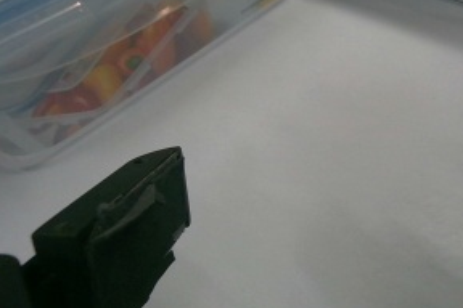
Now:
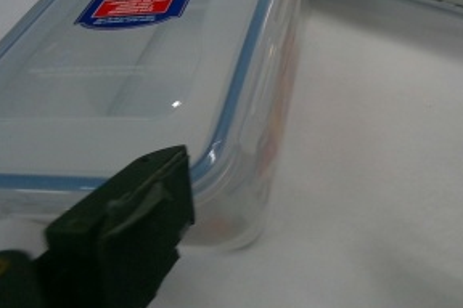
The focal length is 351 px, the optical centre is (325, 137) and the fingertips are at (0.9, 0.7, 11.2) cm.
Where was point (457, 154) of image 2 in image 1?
[462, 151]
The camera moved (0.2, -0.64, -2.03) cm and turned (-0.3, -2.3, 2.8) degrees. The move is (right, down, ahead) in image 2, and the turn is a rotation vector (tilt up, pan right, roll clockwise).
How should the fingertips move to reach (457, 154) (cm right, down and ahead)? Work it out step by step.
Match in image 1: (462, 151)
Lens distortion: small
With the camera's turn undone = (462, 151) rotated by (0.3, 2.3, -2.8) degrees = (479, 142)
Disparity in x = 479 - 457 = 22 px
Pixels from centre = 479 - 325 = 154 px
Depth = (focal length · move right - pixels from centre · move ahead) / disparity = (351 · 0.2 - 154 · (-2.03)) / 22 = (70.2 - (-312.62)) / 22 = 382.82 / 22 = 17.4 cm
Right of the camera = (x - centre x) · depth / focal length = (457 - 325) · 17.4 / 351 = 6.5 cm
Down from the camera = (y - centre y) · depth / focal length = (154 - 137) · 17.4 / 351 = 0.8 cm
Offset = (right, down, depth) - fingertips = (6.5, 0.8, 17.4) - (0.9, 0.7, 11.2) = (5.6, 0.1, 6.2) cm
Would the fingertips close on that exact spot? no
